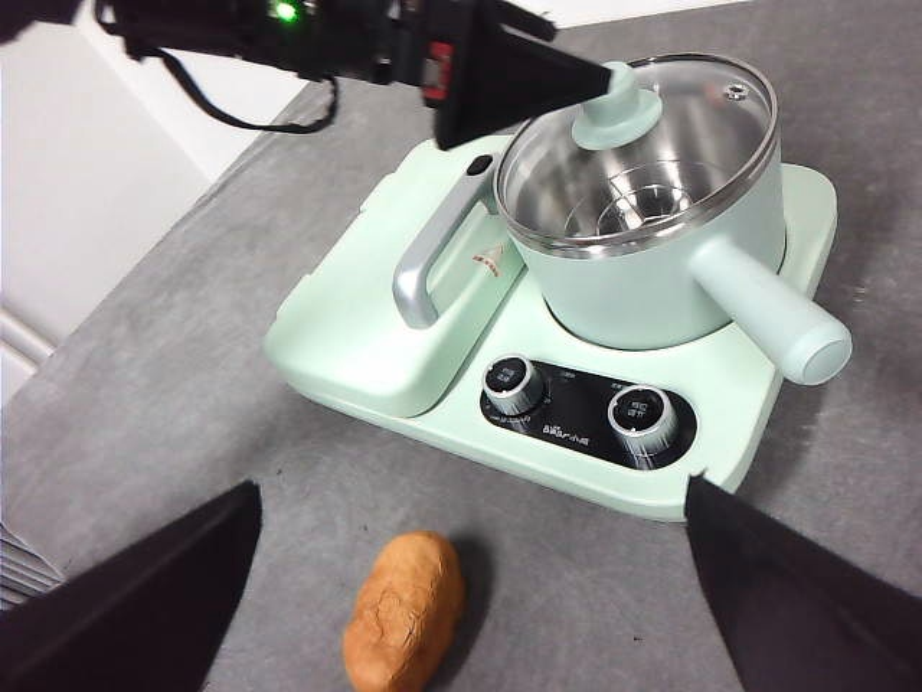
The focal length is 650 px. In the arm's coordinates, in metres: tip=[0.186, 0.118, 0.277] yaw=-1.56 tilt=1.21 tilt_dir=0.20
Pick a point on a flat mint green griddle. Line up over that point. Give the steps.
Flat mint green griddle: pixel (376, 325)
Where the gripper would land: below the image
Gap right in the image ≈ -0.147 m
Gap up in the image ≈ 0.262 m
Image right, in the arm's axes = (cos(yaw), sin(yaw)) = (cos(-1.56), sin(-1.56)) = (0.011, -1.000)
Image up, in the arm's axes = (-sin(yaw), cos(yaw)) = (1.000, 0.011)
Move = gap right · image right + gap up · image up = -0.147 · (0.011, -1.000) + 0.262 · (1.000, 0.011) = (0.260, 0.150) m
Target = tip + move = (0.186, 0.118) + (0.260, 0.150) = (0.446, 0.268) m
Length of the move = √(0.260² + 0.150²) = 0.300 m
Lined up to begin with (within 0.02 m)? 0.300 ≥ 0.02, so no
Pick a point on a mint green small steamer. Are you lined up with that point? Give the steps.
Mint green small steamer: pixel (649, 276)
Where the gripper would land: below the image
Gap right in the image ≈ 0.036 m
Gap up in the image ≈ 0.196 m
Image right, in the arm's axes = (cos(yaw), sin(yaw)) = (cos(-1.56), sin(-1.56)) = (0.011, -1.000)
Image up, in the arm's axes = (-sin(yaw), cos(yaw)) = (1.000, 0.011)
Move = gap right · image right + gap up · image up = 0.036 · (0.011, -1.000) + 0.196 · (1.000, 0.011) = (0.196, -0.034) m
Target = tip + move = (0.186, 0.118) + (0.196, -0.034) = (0.382, 0.084) m
Length of the move = √(0.196² + (-0.034)²) = 0.199 m
Lined up (within 0.02 m)? 0.199 ≥ 0.02, so no
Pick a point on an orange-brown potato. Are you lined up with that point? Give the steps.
Orange-brown potato: pixel (406, 610)
Where the gripper would land: below the image
Gap right in the image ≈ -0.139 m
Gap up in the image ≈ 0.085 m
Image right, in the arm's axes = (cos(yaw), sin(yaw)) = (cos(-1.56), sin(-1.56)) = (0.011, -1.000)
Image up, in the arm's axes = (-sin(yaw), cos(yaw)) = (1.000, 0.011)
Move = gap right · image right + gap up · image up = -0.139 · (0.011, -1.000) + 0.085 · (1.000, 0.011) = (0.083, 0.140) m
Target = tip + move = (0.186, 0.118) + (0.083, 0.140) = (0.269, 0.258) m
Length of the move = √(0.083² + 0.140²) = 0.163 m
Lined up (within 0.02 m)? 0.163 ≥ 0.02, so no
